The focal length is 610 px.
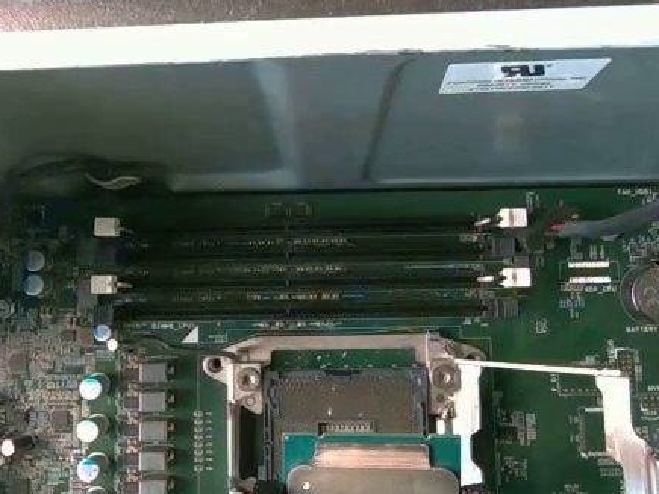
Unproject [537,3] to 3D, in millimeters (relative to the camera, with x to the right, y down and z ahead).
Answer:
(27, -32, 80)

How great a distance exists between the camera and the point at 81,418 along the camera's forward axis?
218mm

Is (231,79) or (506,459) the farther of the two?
(506,459)

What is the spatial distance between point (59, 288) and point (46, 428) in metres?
0.052

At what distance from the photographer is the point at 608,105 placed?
141 millimetres

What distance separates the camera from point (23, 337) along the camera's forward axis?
0.727 ft

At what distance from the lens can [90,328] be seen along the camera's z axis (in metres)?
0.222

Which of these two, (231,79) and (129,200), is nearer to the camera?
(231,79)

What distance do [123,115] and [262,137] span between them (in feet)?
0.127

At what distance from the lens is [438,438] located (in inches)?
6.44

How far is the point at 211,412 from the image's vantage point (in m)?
0.220

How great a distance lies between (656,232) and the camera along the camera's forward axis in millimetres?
228

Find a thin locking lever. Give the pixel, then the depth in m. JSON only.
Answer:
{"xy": [540, 370], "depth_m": 0.220}

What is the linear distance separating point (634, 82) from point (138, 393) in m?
0.182

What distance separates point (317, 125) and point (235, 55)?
74 mm

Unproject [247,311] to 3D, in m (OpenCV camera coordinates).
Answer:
(-0.030, 0.024, 0.222)

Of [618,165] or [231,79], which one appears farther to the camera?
[618,165]

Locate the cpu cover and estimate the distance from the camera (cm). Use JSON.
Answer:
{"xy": [632, 485], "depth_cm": 16.6}

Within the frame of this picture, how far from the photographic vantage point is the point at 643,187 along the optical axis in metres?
0.229
